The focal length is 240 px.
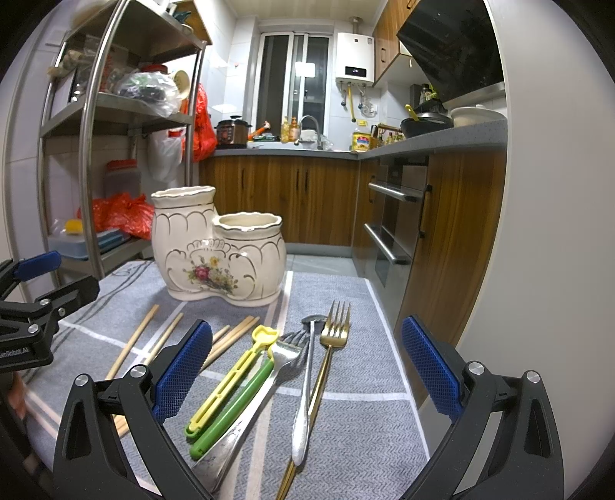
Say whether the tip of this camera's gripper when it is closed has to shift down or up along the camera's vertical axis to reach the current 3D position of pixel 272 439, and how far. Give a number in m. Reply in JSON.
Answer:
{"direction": "down", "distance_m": 0.085}

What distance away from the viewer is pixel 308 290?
315mm

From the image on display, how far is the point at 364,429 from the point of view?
127 millimetres

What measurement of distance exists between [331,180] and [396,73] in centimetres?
105.7

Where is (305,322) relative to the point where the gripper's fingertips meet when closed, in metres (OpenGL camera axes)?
(-0.004, -0.037, -0.116)

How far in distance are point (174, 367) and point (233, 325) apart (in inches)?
6.75

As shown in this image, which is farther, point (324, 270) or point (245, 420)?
point (324, 270)

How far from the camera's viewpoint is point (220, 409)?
13.5 centimetres

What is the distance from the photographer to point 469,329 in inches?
9.20

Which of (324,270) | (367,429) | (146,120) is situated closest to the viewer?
(367,429)

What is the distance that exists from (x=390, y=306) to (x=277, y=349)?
0.727m

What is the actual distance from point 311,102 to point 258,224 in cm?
224.0

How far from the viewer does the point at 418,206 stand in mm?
639

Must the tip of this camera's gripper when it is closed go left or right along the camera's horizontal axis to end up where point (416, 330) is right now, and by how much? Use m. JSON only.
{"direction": "right", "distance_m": 0.047}

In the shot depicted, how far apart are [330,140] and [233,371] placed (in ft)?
7.155

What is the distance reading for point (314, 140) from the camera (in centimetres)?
193.1

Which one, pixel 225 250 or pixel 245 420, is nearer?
pixel 245 420

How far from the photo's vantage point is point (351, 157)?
4.999 feet

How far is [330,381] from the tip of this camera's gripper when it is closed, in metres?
0.081

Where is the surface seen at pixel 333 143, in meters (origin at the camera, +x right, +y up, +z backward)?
(0.233, 1.021, -2.007)

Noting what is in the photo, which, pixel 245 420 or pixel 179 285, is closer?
pixel 245 420

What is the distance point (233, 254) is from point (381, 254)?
86.1 cm

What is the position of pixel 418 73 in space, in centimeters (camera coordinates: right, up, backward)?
(80.9, 133.4, -122.8)

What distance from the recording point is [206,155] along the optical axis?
4.643ft

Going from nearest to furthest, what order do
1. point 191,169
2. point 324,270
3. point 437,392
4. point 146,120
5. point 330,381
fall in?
point 437,392 → point 330,381 → point 146,120 → point 191,169 → point 324,270

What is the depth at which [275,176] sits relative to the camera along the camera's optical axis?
63.36 inches

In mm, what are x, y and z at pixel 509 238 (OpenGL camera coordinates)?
(207, 16, -179)
